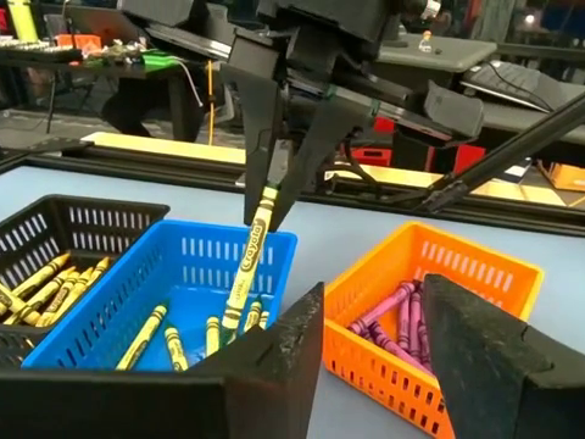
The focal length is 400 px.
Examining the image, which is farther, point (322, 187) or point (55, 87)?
point (55, 87)

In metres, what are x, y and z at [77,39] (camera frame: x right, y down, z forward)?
(-0.983, -0.827, 1.909)

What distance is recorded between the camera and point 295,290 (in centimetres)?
33.6

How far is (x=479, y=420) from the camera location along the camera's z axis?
68mm

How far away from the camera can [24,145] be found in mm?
2910

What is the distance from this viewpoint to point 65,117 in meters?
3.47

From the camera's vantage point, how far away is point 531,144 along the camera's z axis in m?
0.37

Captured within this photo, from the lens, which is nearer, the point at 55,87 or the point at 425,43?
the point at 425,43

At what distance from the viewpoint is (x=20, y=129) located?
3.17 metres

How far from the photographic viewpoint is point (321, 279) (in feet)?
1.14

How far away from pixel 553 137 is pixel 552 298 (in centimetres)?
15.8

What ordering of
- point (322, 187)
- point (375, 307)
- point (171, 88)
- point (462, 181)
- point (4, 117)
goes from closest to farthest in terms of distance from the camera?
point (375, 307) → point (462, 181) → point (322, 187) → point (171, 88) → point (4, 117)

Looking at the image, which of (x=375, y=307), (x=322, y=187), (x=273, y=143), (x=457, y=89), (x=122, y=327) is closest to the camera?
(x=273, y=143)

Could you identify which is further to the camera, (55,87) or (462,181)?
(55,87)

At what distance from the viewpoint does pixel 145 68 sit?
1766mm

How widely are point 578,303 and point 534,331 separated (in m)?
0.33

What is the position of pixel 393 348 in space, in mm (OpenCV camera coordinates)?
(69, 88, 264)

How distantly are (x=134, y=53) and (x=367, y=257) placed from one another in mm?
1912

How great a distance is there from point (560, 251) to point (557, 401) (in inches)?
16.38

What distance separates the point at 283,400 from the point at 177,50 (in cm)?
21.9

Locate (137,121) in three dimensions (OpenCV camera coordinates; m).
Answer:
(-0.882, -0.561, 2.350)

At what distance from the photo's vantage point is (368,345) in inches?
8.36

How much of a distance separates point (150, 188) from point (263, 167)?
1.039ft
